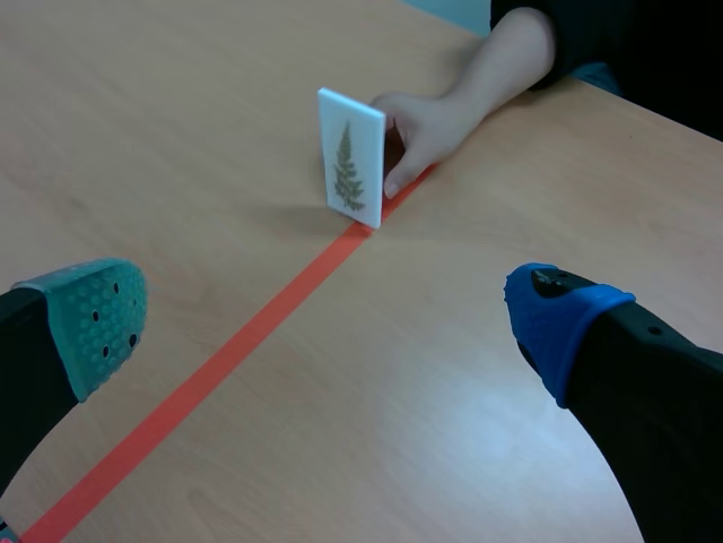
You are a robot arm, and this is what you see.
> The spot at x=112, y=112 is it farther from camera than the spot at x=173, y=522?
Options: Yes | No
Yes
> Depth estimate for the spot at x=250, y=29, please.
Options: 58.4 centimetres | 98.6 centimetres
58.4 centimetres
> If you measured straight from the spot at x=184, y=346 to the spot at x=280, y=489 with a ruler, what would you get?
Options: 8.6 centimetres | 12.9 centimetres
12.9 centimetres
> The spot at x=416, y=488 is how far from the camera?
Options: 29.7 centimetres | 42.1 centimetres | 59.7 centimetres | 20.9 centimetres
29.7 centimetres
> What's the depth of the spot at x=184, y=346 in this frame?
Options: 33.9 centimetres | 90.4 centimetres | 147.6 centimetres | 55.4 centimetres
33.9 centimetres
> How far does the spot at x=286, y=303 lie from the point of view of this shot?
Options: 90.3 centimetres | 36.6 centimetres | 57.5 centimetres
36.6 centimetres
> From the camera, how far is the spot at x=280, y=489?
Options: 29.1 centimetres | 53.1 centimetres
29.1 centimetres
